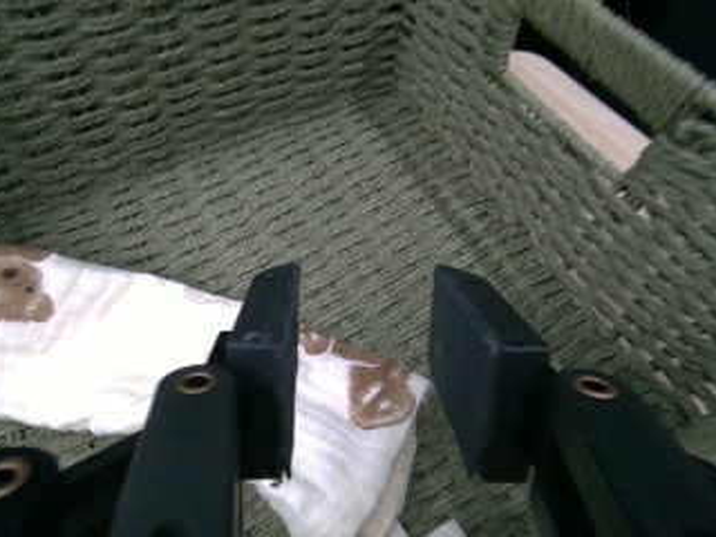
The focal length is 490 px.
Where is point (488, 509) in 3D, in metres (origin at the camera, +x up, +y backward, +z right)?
(-0.094, -0.195, 0.051)

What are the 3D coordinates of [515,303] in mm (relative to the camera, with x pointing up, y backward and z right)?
(-17, -246, 77)

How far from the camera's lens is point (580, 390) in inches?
2.73

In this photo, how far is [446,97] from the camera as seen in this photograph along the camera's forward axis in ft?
0.925

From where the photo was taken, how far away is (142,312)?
0.205m

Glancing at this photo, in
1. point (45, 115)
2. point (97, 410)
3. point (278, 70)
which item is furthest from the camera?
point (278, 70)

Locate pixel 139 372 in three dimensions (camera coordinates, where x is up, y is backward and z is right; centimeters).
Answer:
(-4.3, -19.3, -9.0)

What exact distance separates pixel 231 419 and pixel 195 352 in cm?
15.2

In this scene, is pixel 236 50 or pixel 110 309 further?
pixel 236 50

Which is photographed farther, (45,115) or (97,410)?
(45,115)

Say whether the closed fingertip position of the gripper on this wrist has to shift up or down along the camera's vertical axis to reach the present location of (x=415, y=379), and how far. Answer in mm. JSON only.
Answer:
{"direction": "down", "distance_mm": 37}

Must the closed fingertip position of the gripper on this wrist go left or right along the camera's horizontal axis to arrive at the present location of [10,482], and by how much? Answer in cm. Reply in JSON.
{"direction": "left", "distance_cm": 3.8}

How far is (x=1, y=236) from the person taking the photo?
24.7 cm

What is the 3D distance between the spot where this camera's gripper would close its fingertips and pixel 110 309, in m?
0.138

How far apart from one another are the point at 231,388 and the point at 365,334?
0.550 feet

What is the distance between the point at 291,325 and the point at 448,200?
8.32 inches

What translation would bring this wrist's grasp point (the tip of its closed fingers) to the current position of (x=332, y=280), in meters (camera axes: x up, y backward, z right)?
(0.000, -0.134, -0.013)

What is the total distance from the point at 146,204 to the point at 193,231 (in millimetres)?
35

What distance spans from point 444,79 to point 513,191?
76 millimetres

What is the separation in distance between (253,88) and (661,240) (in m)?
0.216

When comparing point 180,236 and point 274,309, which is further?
point 180,236

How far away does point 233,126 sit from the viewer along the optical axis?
291 millimetres

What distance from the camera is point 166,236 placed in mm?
255

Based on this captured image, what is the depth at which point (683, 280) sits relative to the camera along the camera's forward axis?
195 mm

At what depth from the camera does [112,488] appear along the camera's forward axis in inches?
2.38

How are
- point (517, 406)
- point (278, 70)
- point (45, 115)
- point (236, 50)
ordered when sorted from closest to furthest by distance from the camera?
point (517, 406) < point (45, 115) < point (236, 50) < point (278, 70)

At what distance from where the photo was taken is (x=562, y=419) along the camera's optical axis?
66mm
